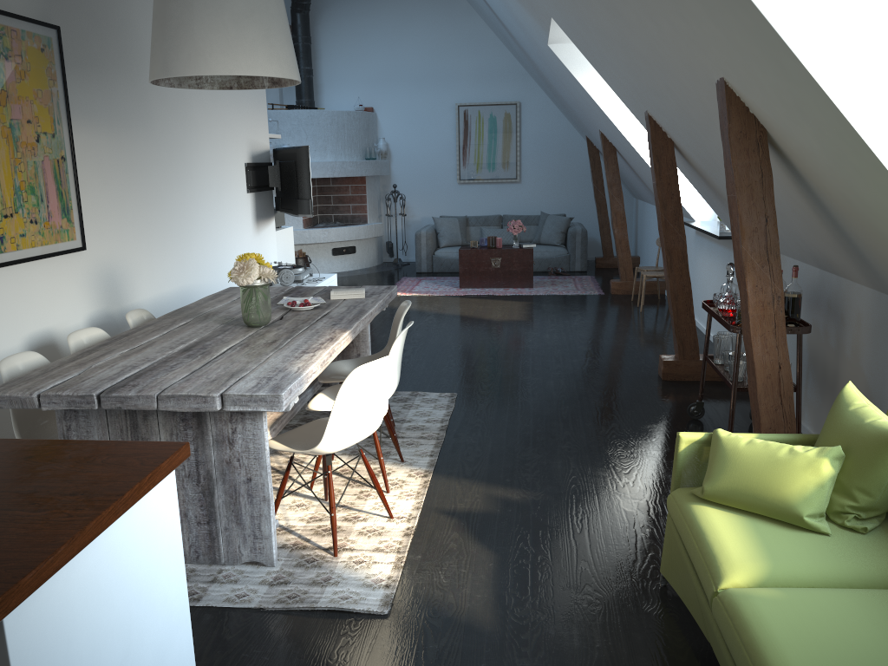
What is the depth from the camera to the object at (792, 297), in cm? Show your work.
Opposite edges: (795, 264), (795, 322)
Physical size across the view ~ 29.1 cm
Size in pixels = 322 - 264 = 58 px
Focal length ~ 770 px
Distance = focal length * physical size / size in pixels = 770 * 29.1 / 58 = 386.3 cm
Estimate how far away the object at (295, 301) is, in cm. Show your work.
Opposite edges: (278, 302), (317, 303)
Physical size across the view ~ 22.8 cm
Size in pixels = sqrt((317 - 278)**2 + (303 - 302)**2) = 39 px
Distance = focal length * physical size / size in pixels = 770 * 22.8 / 39 = 450.2 cm
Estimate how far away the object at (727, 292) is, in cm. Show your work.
Opposite edges: (730, 262), (726, 320)
Physical size across the view ~ 31.2 cm
Size in pixels = sqrt((730 - 726)**2 + (320 - 262)**2) = 58 px
Distance = focal length * physical size / size in pixels = 770 * 31.2 / 58 = 414.2 cm
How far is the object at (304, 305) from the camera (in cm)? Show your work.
Opposite edges: (284, 306), (321, 303)
Physical size across the view ~ 20.7 cm
Size in pixels = sqrt((321 - 284)**2 + (306 - 303)**2) = 37 px
Distance = focal length * physical size / size in pixels = 770 * 20.7 / 37 = 430.8 cm
